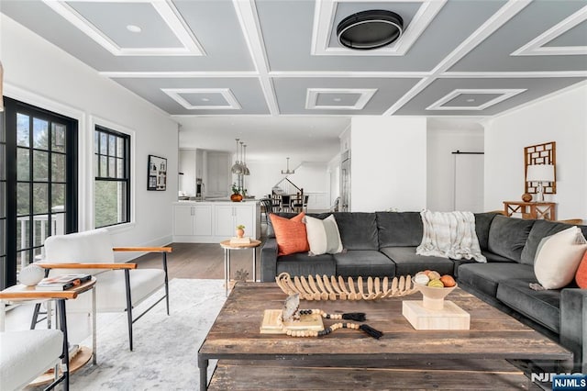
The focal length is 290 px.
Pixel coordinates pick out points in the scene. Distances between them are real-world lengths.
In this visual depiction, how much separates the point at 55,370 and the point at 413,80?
4378 mm

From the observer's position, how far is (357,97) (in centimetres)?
452

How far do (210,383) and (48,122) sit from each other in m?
3.38

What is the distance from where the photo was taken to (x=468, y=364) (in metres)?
1.47

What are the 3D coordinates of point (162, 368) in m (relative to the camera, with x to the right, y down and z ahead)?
(-0.82, 1.08, 1.80)

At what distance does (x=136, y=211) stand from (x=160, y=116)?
1.97 m

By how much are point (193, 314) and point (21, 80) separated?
2722mm

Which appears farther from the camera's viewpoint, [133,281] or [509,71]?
[509,71]

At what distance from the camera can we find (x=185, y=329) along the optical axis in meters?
2.34

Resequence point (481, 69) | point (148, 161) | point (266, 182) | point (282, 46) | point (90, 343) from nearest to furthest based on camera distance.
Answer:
point (90, 343), point (282, 46), point (481, 69), point (148, 161), point (266, 182)

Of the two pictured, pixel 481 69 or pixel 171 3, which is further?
pixel 481 69

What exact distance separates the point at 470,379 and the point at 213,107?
5.04 metres

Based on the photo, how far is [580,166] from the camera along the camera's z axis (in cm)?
390

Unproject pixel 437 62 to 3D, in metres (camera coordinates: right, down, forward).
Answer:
(1.64, -1.50, 3.27)

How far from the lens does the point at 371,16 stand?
2.31m

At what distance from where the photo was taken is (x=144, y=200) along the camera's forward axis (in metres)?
5.07

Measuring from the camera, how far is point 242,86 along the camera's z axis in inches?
160

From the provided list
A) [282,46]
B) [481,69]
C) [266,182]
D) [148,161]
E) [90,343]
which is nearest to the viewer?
[90,343]

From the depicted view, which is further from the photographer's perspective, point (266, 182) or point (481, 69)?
point (266, 182)

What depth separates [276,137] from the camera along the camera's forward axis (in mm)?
8047

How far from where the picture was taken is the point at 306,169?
1484 cm

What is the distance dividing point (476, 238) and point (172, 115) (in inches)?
215

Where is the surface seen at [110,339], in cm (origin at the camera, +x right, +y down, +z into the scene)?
(-136, 107, 215)
